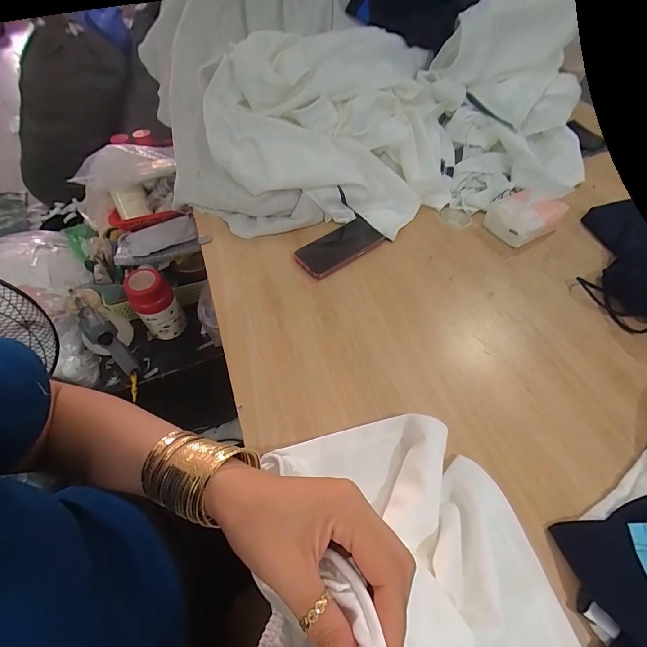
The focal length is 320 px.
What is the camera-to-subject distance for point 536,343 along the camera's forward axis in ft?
1.60

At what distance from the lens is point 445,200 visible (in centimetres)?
65.6

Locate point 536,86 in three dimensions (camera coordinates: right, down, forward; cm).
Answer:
(39.6, -44.2, 60.2)

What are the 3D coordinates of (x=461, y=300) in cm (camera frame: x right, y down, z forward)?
(22.7, -3.8, 53.2)

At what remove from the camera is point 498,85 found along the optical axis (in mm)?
641

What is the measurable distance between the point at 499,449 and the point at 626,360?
0.841 feet

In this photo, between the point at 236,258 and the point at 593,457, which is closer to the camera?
the point at 593,457

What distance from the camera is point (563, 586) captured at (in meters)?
0.32

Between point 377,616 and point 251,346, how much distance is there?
1.208ft

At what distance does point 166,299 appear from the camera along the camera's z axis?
806mm

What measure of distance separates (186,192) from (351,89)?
1.248 feet

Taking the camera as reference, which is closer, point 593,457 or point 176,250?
point 593,457

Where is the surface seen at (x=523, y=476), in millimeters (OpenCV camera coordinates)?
(235, 180, 380)

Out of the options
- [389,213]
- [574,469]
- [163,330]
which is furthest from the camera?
[163,330]

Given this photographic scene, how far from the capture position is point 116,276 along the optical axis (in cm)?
89.1

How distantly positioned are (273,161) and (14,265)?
1.17 m

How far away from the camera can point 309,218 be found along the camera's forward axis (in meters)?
0.61

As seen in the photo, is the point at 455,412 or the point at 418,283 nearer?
the point at 455,412

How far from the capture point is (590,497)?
0.37 metres

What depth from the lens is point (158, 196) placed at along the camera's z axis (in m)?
1.00

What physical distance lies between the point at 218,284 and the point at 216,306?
0.04m

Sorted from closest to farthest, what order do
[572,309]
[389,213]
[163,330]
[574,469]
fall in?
[574,469] < [572,309] < [389,213] < [163,330]

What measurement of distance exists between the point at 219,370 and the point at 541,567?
28.80 inches
